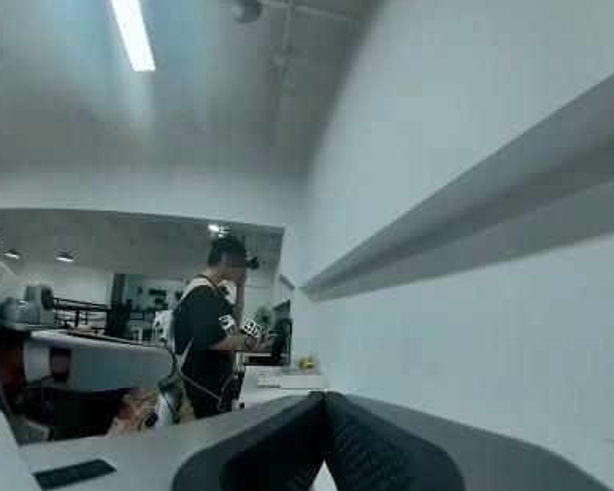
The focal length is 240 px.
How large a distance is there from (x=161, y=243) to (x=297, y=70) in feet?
15.179

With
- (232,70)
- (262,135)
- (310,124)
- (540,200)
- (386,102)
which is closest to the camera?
(540,200)

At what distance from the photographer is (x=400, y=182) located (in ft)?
2.231

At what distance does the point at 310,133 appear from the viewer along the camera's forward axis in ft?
8.344

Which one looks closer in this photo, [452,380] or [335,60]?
[452,380]

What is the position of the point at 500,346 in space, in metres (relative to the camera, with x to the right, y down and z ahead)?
(0.437, 0.217, 0.412)

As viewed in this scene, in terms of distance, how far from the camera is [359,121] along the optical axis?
1130 mm

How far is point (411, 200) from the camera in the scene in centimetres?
61.0

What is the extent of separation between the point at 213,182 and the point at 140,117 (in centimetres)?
128.4

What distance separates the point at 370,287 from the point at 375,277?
66 mm

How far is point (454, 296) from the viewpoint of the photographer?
1.945ft

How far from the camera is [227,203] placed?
2559 mm

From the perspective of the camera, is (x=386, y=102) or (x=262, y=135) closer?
(x=386, y=102)

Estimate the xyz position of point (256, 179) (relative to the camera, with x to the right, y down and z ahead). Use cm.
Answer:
(-57.5, -75.0, 268.9)

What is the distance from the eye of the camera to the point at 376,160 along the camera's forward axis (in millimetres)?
872

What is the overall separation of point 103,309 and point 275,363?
4.122 m

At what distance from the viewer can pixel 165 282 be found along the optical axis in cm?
483.6

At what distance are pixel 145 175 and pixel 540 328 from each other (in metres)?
3.306

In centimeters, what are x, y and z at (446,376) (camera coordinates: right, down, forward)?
(39.7, 36.6, 55.1)

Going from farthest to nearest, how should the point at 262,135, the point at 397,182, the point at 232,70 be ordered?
the point at 262,135 → the point at 232,70 → the point at 397,182

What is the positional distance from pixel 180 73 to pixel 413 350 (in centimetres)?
286.4

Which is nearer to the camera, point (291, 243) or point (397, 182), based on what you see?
point (397, 182)

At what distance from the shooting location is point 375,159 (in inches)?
35.09
